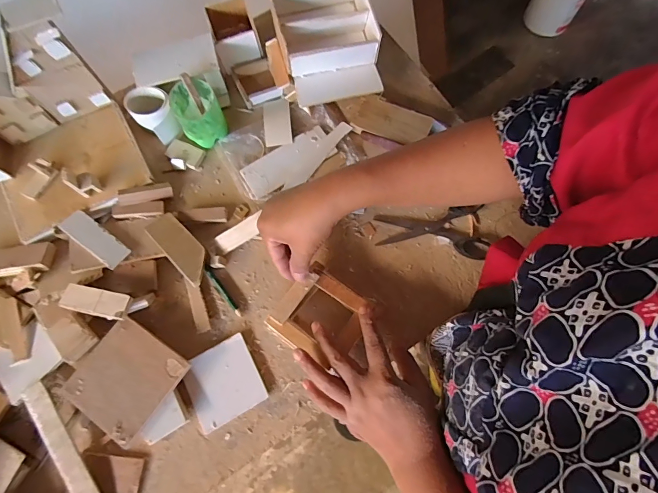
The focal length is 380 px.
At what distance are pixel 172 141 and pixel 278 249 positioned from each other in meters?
0.247

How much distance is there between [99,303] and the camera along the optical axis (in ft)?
1.388

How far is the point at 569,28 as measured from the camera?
5.343 ft

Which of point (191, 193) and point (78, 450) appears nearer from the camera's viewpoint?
point (78, 450)

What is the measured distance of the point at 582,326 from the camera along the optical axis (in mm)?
209

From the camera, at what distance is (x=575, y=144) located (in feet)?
0.909

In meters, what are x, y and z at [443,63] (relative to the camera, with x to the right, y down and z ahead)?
(0.444, -0.710, 1.453)

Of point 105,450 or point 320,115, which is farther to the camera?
point 320,115

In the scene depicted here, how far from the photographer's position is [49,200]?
1.566 ft

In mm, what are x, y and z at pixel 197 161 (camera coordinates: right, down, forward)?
(-181, -117, 518)

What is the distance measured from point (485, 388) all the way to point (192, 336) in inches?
12.78

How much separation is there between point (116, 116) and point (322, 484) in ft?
3.577

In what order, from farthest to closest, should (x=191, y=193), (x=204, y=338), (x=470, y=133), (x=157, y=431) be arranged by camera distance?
(x=191, y=193), (x=204, y=338), (x=157, y=431), (x=470, y=133)

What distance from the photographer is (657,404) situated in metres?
0.189

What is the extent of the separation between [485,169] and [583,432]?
8.52 inches

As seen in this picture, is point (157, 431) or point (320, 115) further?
point (320, 115)

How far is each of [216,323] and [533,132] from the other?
1.262 feet

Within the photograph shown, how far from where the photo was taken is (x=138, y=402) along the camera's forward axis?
40.4 centimetres

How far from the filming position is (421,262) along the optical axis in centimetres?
47.9

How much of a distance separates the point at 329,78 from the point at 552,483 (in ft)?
1.659

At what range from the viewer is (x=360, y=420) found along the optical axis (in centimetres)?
37.8

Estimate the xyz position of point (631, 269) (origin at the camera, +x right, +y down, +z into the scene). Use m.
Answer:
(0.170, 0.013, 0.211)

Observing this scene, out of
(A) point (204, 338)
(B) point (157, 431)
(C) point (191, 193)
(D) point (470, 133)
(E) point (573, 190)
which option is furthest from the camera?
(C) point (191, 193)
